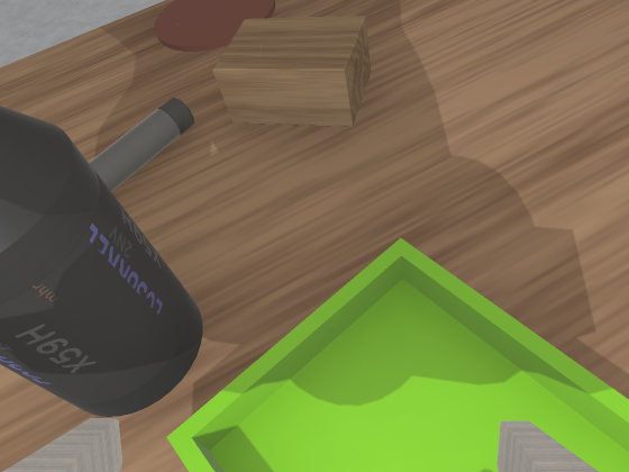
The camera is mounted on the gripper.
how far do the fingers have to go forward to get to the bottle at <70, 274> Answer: 1.5 cm
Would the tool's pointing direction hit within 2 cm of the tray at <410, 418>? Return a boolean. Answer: false
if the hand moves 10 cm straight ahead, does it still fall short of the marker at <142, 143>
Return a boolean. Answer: true
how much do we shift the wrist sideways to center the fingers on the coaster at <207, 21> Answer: left: 8.7 cm
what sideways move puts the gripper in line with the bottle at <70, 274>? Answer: left: 6.5 cm
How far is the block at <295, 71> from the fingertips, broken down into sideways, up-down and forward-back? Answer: left: 1.3 cm, up: 11.7 cm, forward: 14.2 cm
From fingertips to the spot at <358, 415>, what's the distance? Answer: 4.8 cm
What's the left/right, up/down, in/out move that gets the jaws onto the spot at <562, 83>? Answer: right: 12.7 cm, up: 11.3 cm, forward: 15.8 cm
